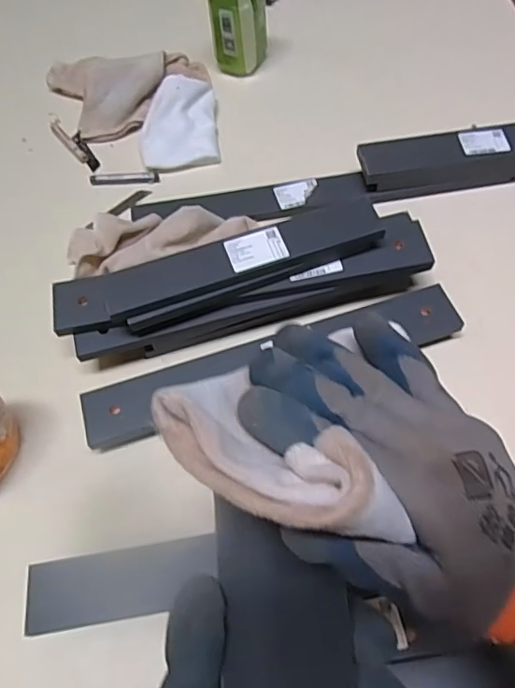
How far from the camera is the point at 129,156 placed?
80.9 cm

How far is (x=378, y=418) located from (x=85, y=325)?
0.42 meters

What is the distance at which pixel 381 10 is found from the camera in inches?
38.44

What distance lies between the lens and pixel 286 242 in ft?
1.88

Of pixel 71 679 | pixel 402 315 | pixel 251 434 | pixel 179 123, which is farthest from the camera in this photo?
pixel 179 123

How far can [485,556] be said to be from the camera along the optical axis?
21.3 centimetres

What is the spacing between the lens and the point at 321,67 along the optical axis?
0.94 meters

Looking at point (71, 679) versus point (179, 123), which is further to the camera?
point (179, 123)

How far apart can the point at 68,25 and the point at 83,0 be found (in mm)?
66

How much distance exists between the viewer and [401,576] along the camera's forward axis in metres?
0.21

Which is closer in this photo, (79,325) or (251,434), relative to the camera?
(251,434)

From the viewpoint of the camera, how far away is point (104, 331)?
59.3 centimetres

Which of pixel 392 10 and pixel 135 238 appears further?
pixel 392 10

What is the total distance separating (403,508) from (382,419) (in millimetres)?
41

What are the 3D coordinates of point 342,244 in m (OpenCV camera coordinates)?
(0.092, -0.108, 0.579)

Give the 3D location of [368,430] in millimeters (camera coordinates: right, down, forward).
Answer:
(49, 38, 236)

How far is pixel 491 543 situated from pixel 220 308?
44.0cm

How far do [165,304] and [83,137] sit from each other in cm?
43.2

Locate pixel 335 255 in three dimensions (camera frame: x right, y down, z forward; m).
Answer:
(0.086, -0.098, 0.589)

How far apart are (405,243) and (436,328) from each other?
0.10 meters

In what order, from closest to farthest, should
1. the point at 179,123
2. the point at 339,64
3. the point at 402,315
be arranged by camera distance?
the point at 402,315, the point at 179,123, the point at 339,64

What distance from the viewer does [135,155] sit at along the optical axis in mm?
810

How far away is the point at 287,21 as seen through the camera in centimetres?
97.7
